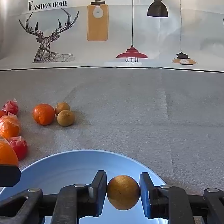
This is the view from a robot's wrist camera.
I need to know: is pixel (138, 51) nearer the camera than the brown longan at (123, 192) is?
No
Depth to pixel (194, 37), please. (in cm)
Estimated at 54.9 cm.
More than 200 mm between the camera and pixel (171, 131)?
Yes
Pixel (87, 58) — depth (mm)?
About 553 mm.
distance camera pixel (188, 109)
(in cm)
Estimated at 36.2 cm.
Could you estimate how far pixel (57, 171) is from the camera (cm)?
Its depth is about 24.7 cm.
